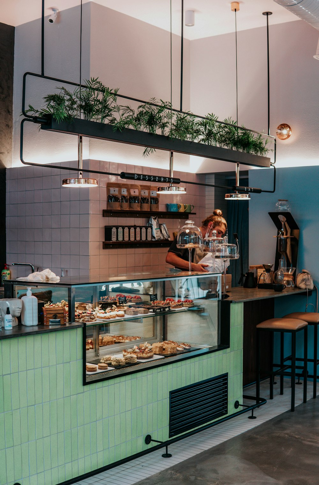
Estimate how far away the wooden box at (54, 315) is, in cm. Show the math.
Edges: (43, 315), (65, 315)
True size ≈ 13.9 cm
Size in the image = 65 − 43 = 22 px
Focal length ≈ 520 px
Depth = focal length × true size / size in the image = 520 × 13.9 / 22 = 328.5 cm
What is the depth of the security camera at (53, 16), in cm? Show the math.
Edges: (53, 7), (52, 23)
True size ≈ 19.2 cm
Size in the image = √((53 − 52)² + (23 − 7)²) = 16 px
Depth = focal length × true size / size in the image = 520 × 19.2 / 16 = 624.0 cm
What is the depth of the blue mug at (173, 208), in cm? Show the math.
Edges: (166, 207), (180, 207)
True size ≈ 19.4 cm
Size in the image = 180 − 166 = 14 px
Depth = focal length × true size / size in the image = 520 × 19.4 / 14 = 720.6 cm
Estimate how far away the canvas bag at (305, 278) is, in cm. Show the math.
Edges: (304, 269), (304, 289)
True size ≈ 23.1 cm
Size in the image = 289 − 269 = 20 px
Depth = focal length × true size / size in the image = 520 × 23.1 / 20 = 600.6 cm
